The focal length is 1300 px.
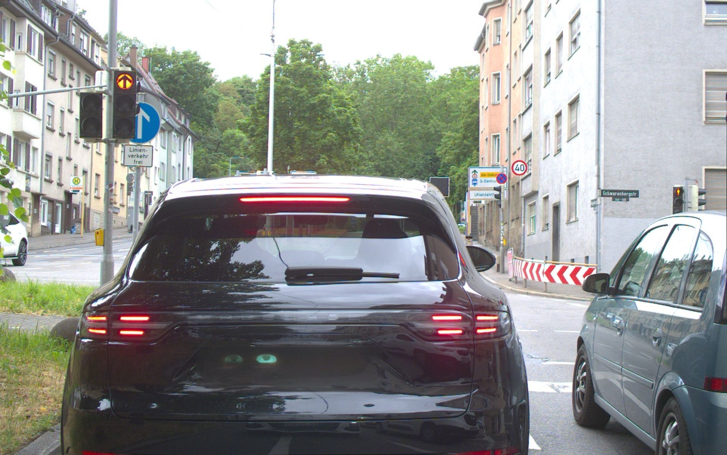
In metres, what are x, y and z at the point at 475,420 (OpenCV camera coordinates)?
(0.44, 0.75, 4.94)

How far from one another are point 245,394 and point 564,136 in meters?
42.2

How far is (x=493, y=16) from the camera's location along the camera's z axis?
6740cm

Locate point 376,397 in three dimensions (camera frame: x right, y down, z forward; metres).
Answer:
(0.06, 0.66, 4.90)

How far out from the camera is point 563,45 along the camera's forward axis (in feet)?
154

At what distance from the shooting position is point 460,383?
4.89 meters

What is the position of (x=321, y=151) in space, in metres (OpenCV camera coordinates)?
(-1.93, -3.45, 63.10)

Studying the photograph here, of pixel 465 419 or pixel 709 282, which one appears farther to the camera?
pixel 709 282

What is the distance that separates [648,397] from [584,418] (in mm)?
2081

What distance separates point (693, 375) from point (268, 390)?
268 centimetres

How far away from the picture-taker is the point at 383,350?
189 inches

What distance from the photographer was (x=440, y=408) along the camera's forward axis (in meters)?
4.89

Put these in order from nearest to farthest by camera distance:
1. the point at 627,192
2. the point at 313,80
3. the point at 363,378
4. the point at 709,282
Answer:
the point at 363,378 → the point at 709,282 → the point at 627,192 → the point at 313,80

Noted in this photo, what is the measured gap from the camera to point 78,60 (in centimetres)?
7829

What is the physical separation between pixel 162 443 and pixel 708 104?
3306 centimetres

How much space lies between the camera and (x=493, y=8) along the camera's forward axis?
66.2 m

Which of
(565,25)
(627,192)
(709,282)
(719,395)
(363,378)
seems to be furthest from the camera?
(565,25)

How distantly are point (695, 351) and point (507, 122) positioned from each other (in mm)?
58538

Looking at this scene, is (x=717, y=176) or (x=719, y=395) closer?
(x=719, y=395)

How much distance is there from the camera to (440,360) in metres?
5.11

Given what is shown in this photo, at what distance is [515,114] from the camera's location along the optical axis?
63.6m

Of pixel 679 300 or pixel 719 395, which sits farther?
pixel 679 300

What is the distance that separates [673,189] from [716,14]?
4991 mm
